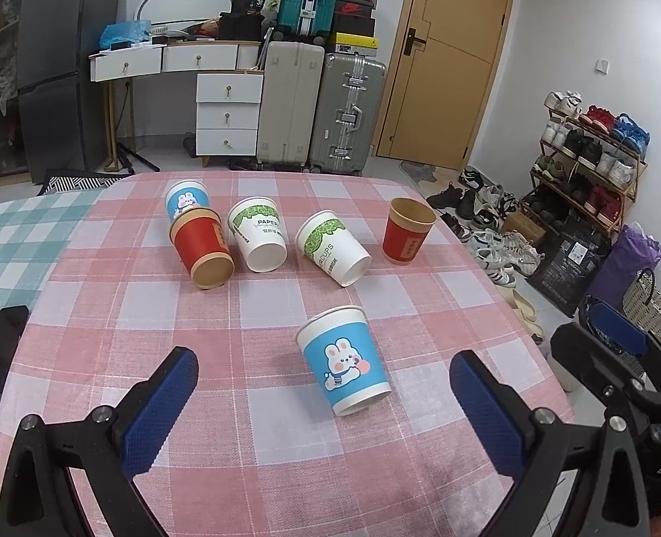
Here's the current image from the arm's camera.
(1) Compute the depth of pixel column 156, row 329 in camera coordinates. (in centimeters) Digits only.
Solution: 30.0
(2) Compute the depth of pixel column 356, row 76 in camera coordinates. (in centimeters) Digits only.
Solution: 146.4
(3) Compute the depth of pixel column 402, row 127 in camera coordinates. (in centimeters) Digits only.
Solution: 238.7
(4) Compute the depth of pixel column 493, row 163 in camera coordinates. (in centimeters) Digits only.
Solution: 257.6
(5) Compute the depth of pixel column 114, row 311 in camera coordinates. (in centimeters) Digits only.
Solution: 30.2
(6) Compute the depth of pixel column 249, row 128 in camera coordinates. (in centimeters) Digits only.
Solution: 158.2
